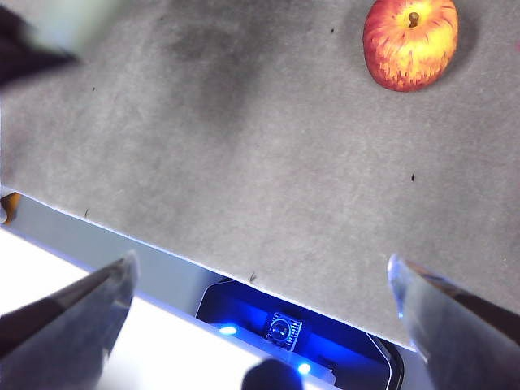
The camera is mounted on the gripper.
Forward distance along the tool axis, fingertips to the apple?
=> Ignoring sideways offset, the apple is ahead of the fingertips along the gripper's pointing direction by 16.9 centimeters.
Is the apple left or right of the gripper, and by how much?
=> For the fingers to line up with the apple, the hand should shift 10.1 centimeters to the right.
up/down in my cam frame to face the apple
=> To aim directly at the apple, the end effector must shift, in its own camera frame, up.
